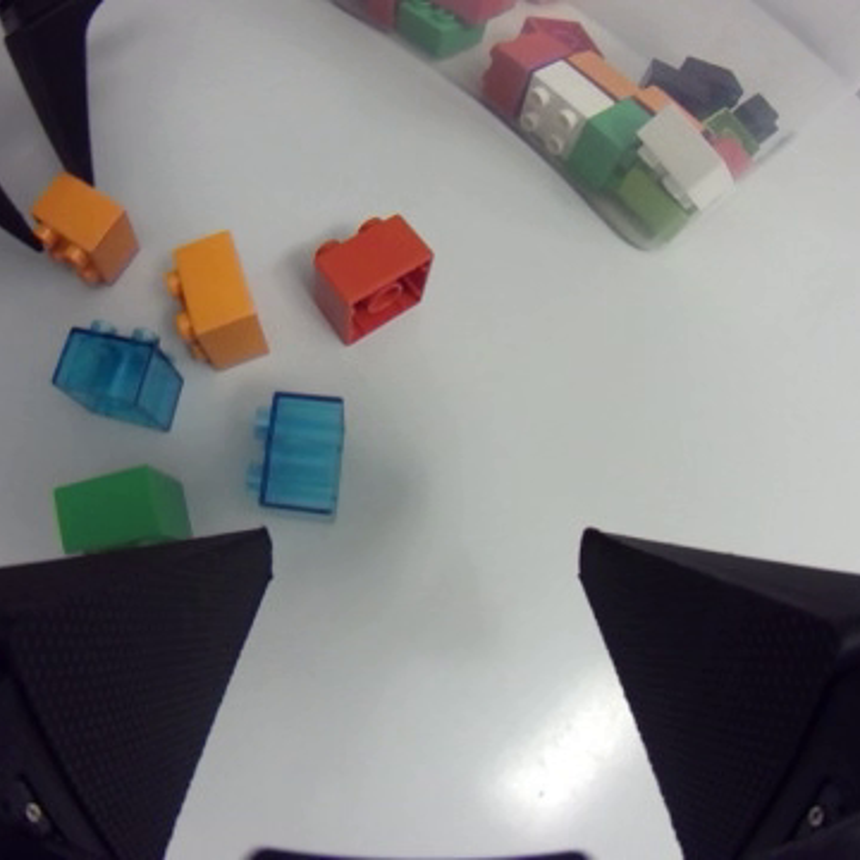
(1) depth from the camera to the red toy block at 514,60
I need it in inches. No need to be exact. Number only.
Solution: 7
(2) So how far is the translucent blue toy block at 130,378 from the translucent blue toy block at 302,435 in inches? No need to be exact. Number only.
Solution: 2
